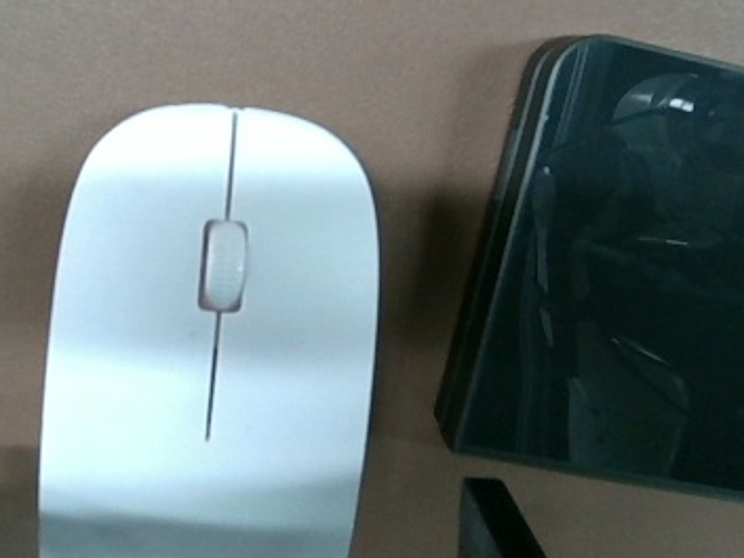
How far are the pincers' tips from the phone at pixel (677, 272)? 0.100 m
How far are the pincers' tips from the mouse at pixel (211, 384)? 0.033 m
